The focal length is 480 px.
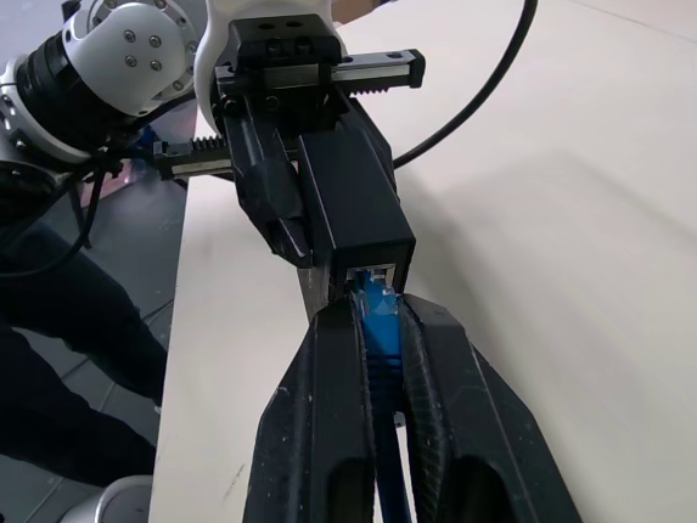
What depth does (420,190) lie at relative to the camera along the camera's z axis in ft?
0.994

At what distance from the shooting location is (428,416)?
6.5 centimetres

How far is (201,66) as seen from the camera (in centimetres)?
17.3

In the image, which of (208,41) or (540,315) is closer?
(208,41)

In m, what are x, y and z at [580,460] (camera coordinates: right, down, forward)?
(0.081, 0.069, 0.168)

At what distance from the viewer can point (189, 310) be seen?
0.929 ft

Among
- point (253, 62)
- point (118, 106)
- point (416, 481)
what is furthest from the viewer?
point (118, 106)

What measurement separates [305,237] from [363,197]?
0.058ft

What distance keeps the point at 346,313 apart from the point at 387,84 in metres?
0.112

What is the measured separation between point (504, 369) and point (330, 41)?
0.144 m

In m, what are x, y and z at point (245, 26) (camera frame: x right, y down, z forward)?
(-0.034, -0.078, 0.158)

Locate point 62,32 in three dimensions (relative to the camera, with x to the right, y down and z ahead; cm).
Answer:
(-14.2, -11.4, 23.1)

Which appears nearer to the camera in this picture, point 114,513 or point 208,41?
point 208,41

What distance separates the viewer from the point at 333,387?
6.6 cm

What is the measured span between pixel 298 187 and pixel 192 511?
15.3 cm

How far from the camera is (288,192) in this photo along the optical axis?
0.399ft

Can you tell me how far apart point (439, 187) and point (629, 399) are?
16.2 cm

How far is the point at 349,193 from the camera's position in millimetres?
114

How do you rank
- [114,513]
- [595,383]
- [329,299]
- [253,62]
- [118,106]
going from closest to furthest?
1. [329,299]
2. [253,62]
3. [595,383]
4. [118,106]
5. [114,513]

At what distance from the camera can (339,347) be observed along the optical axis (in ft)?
0.241

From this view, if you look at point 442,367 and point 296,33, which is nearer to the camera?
point 442,367

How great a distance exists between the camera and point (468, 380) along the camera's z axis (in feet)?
0.221

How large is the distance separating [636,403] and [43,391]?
2.600 ft
